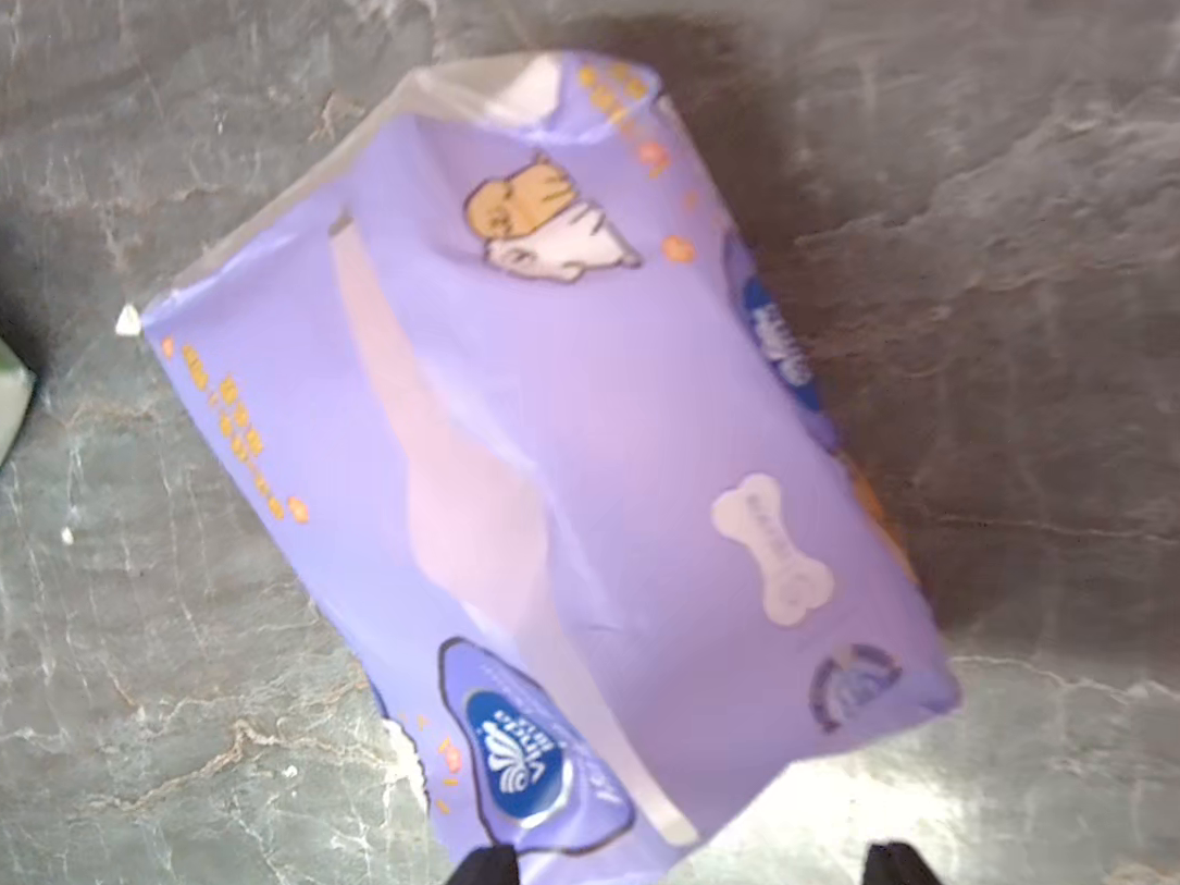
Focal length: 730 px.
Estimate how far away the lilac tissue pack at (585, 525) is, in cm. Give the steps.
True size ≈ 12.8 cm
Opposite edges: (356, 129), (746, 804)
Size in pixels = √((746 - 356)² + (804 - 129)²) = 780 px
Depth = focal length · true size / size in pixels = 730 · 12.8 / 780 = 12.0 cm
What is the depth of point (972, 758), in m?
0.168
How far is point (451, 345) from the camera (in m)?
0.118
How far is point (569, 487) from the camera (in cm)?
11.4
